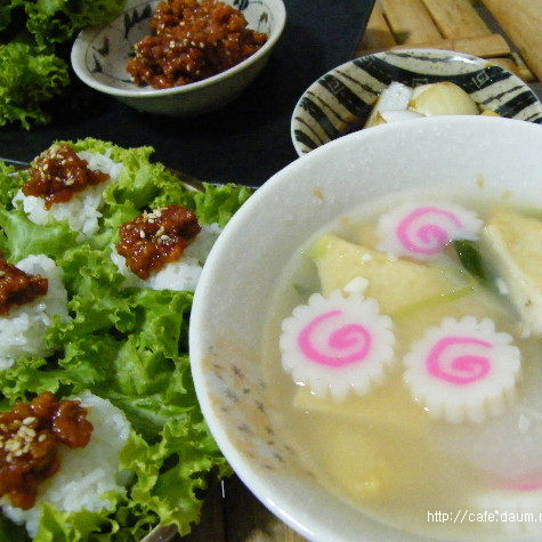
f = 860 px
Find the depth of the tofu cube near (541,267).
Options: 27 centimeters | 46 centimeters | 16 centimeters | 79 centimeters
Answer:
27 centimeters
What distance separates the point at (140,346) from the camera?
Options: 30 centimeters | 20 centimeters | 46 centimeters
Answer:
30 centimeters
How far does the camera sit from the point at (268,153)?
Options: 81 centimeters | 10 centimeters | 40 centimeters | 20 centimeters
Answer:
40 centimeters
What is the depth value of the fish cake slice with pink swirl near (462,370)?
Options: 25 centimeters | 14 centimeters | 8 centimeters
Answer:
25 centimeters
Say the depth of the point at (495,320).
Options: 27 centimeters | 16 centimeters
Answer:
27 centimeters
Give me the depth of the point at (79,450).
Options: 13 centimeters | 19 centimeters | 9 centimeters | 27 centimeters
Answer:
27 centimeters
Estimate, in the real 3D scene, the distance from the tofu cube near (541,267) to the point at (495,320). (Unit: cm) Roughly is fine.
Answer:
2 centimeters
